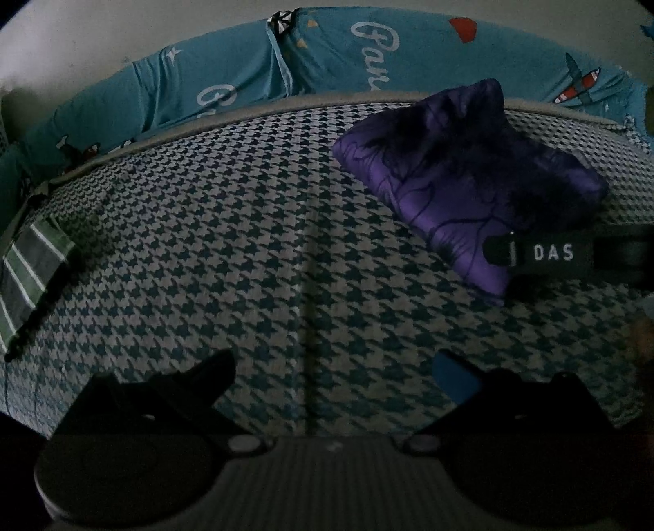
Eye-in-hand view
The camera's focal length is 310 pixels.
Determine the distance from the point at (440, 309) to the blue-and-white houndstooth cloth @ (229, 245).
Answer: Approximately 0.198 m.
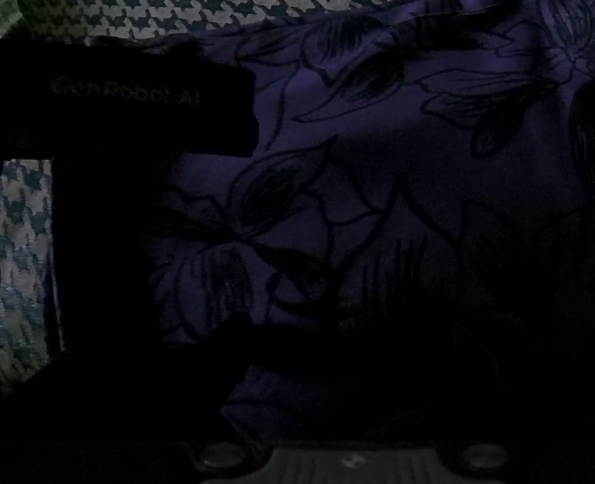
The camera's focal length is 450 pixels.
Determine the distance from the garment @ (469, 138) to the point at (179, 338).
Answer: Approximately 0.142 m.
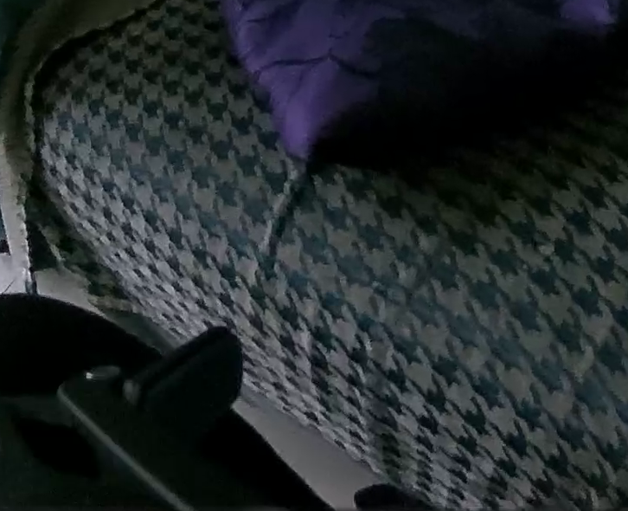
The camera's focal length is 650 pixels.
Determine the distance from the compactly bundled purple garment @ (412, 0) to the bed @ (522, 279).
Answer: Approximately 0.179 m.
